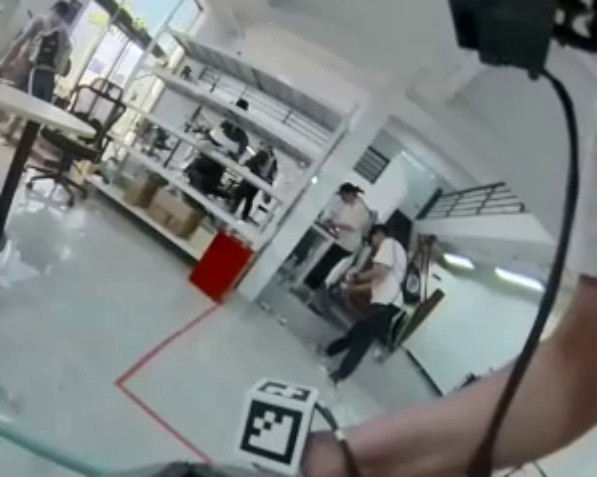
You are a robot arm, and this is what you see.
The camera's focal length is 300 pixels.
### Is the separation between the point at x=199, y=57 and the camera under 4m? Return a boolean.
True

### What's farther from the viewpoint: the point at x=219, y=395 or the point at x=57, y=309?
The point at x=219, y=395.

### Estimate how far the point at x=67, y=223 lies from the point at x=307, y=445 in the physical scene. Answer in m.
2.05m.

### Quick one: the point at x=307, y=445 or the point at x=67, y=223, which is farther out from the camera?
The point at x=67, y=223.

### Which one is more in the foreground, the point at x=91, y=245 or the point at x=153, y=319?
The point at x=153, y=319.

